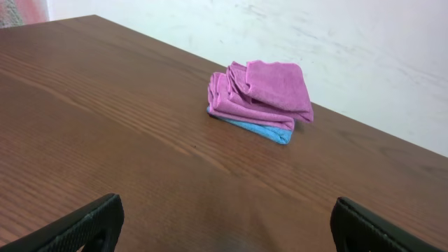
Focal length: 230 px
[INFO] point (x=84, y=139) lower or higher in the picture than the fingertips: higher
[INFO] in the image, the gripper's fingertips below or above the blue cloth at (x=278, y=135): below
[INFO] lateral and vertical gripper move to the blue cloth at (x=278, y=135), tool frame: right: 3.7 inches / down: 4.7 inches
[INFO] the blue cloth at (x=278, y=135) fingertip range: 12.6 inches
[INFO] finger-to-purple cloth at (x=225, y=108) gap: 11.8 inches
